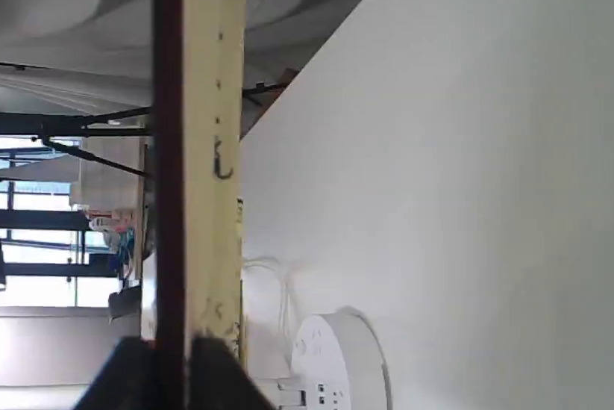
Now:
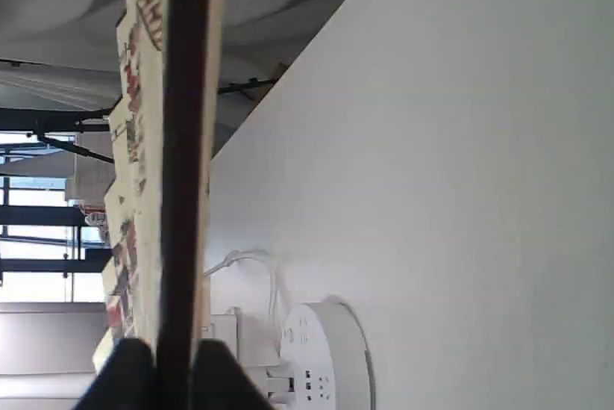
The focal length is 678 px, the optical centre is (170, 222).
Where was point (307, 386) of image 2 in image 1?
[320, 400]
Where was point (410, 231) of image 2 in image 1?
[431, 240]
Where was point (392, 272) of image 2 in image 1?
[412, 282]
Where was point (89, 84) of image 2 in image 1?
[94, 88]
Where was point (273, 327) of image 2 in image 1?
[283, 337]
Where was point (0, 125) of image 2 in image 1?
[5, 129]
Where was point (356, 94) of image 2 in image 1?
[372, 97]
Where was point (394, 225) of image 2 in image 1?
[413, 233]
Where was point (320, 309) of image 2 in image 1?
[334, 320]
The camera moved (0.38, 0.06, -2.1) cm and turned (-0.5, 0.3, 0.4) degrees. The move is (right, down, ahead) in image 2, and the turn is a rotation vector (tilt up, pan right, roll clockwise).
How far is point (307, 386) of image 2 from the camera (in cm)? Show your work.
In image 1: (320, 400)
Lens distortion: small
Corrected for the turn = (320, 400) rotated by (0.5, -0.3, -0.4) degrees = (317, 392)
Disparity in x = 317 − 307 = 10 px
Pixels from centre = 317 − 170 = 147 px
Depth = (focal length × move right − pixels from centre × move ahead) ÷ disparity = (678 × 0.38 − 147 × (-2.1)) ÷ 10 = (257.64 − (-308.7)) ÷ 10 = 566.34 ÷ 10 = 56.6 cm
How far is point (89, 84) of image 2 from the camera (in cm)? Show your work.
In image 1: (94, 88)
Lens distortion: small
Corrected for the turn = (94, 88) rotated by (0.5, -0.3, -0.4) degrees = (89, 82)
Disparity in y = 82 − 84 = -2 px, too small to triangulate
Depth by eye ≈ 258.7 cm
